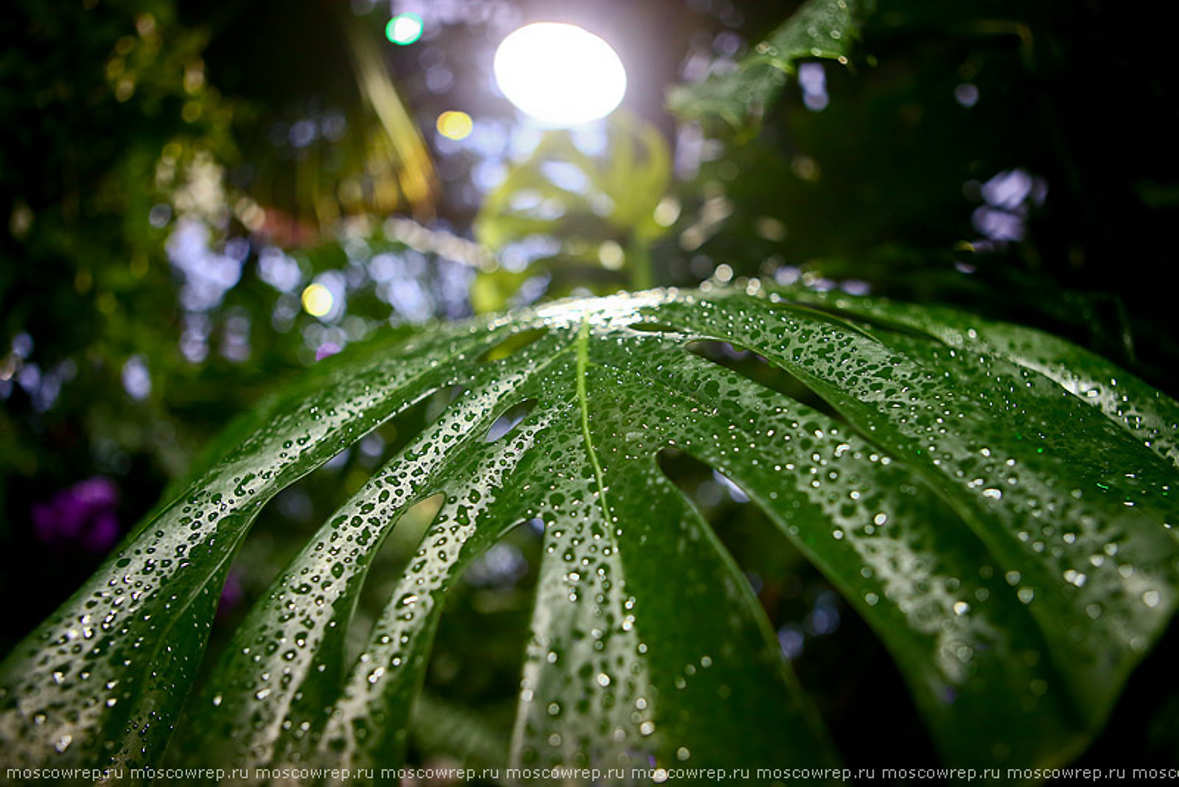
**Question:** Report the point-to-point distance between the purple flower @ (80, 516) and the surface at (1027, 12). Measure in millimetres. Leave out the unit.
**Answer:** 949

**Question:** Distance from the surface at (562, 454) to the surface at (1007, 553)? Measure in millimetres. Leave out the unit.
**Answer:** 137

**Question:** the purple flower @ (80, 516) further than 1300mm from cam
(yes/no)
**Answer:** no

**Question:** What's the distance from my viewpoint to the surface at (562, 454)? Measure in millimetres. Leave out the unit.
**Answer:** 264

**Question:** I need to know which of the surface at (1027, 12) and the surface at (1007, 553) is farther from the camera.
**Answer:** surface at (1027, 12)

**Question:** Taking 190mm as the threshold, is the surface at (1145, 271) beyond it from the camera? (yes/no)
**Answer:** yes

